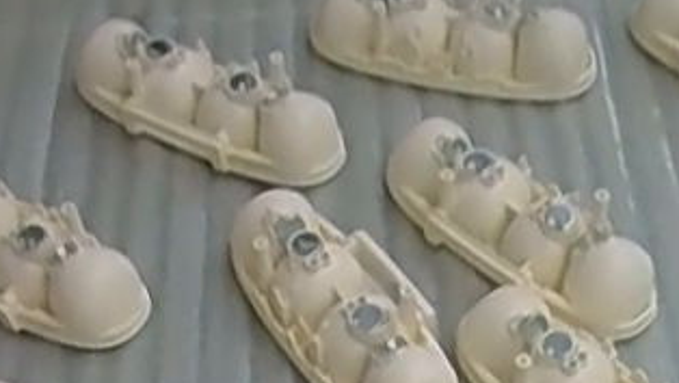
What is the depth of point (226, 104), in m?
0.267
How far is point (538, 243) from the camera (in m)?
0.246
